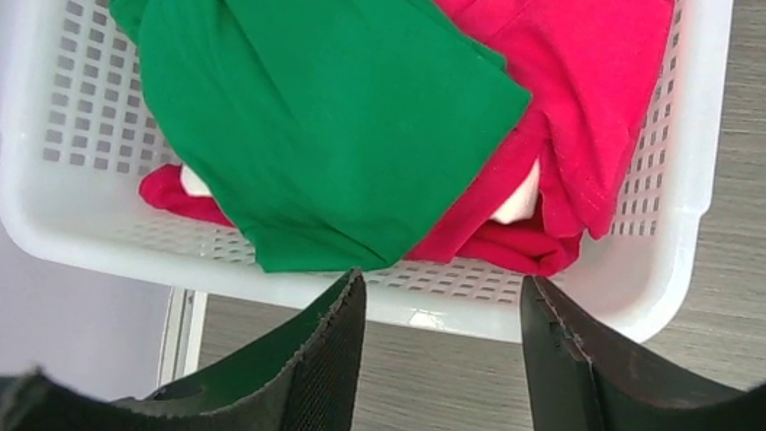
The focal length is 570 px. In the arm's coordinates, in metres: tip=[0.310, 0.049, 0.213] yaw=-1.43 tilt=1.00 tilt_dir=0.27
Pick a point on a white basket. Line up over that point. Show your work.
White basket: at (691, 153)
Spot straight below the gripper: (502, 279)
Offset right in the picture ≈ 0.081 m
Offset up in the picture ≈ 0.050 m
Picture right, in the arm's axes = (cos(yaw), sin(yaw)) = (cos(-1.43), sin(-1.43)) = (0.140, -0.990)
Picture up, in the arm's axes = (-sin(yaw), cos(yaw)) = (0.990, 0.140)
Move = offset right · picture right + offset up · picture up = 0.081 · (0.140, -0.990) + 0.050 · (0.990, 0.140) = (0.061, -0.073) m
New position = tip + move = (0.310, 0.049) + (0.061, -0.073) = (0.371, -0.024) m
Length of the move = √(0.061² + (-0.073)²) = 0.095 m
Already lined up (within 0.02 m)? 0.095 ≥ 0.02, so no
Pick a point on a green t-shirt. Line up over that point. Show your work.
Green t-shirt: at (299, 80)
Spot straight below the gripper: (502, 279)
Offset right in the picture ≈ -0.090 m
Offset up in the picture ≈ 0.092 m
Picture right, in the arm's axes = (cos(yaw), sin(yaw)) = (cos(-1.43), sin(-1.43)) = (0.140, -0.990)
Picture up, in the arm's axes = (-sin(yaw), cos(yaw)) = (0.990, 0.140)
Move = offset right · picture right + offset up · picture up = -0.090 · (0.140, -0.990) + 0.092 · (0.990, 0.140) = (0.078, 0.102) m
New position = tip + move = (0.310, 0.049) + (0.078, 0.102) = (0.388, 0.151) m
Length of the move = √(0.078² + 0.102²) = 0.128 m
Already lined up (within 0.02 m)? 0.128 ≥ 0.02, so no
